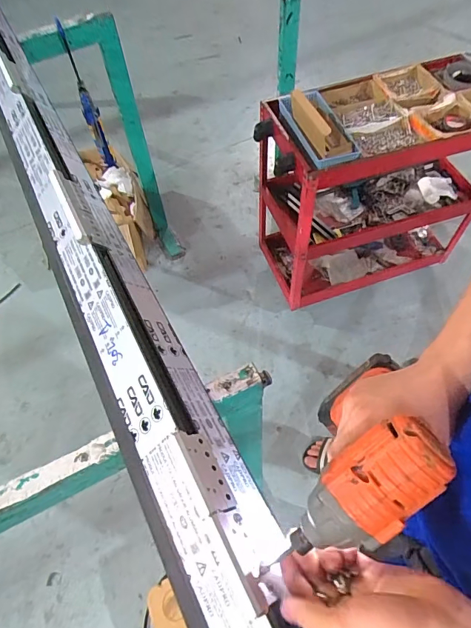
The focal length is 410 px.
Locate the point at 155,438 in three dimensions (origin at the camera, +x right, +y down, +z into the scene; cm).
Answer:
(-8.4, 13.1, 43.2)

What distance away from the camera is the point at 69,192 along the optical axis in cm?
61.4

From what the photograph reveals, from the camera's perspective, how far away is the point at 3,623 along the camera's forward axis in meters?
1.100

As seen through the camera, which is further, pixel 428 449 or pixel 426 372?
pixel 426 372

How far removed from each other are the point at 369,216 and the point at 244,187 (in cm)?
83.0

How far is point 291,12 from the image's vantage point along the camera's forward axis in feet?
4.894

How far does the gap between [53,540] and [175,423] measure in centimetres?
111.0

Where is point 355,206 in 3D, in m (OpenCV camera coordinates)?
(0.419, -0.375, 1.437)

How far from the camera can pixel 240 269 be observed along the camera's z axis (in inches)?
70.34

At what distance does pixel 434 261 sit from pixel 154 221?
45.90 inches

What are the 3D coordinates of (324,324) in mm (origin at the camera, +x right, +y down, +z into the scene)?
(343, 41, 1579)

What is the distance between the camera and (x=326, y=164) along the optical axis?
105.9 cm

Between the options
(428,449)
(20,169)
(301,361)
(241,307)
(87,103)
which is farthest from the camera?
(241,307)

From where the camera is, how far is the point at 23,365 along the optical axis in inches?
61.69

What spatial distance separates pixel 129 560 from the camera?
1207 mm

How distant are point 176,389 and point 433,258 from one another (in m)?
1.434

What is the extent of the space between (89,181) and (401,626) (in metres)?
0.736

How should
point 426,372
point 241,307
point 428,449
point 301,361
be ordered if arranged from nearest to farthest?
1. point 428,449
2. point 426,372
3. point 301,361
4. point 241,307

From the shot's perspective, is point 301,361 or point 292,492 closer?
point 292,492

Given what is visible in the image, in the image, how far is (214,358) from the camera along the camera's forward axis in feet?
5.038

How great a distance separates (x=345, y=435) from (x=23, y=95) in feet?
2.832

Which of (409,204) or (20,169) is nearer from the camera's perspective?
(20,169)

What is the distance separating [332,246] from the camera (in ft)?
4.312
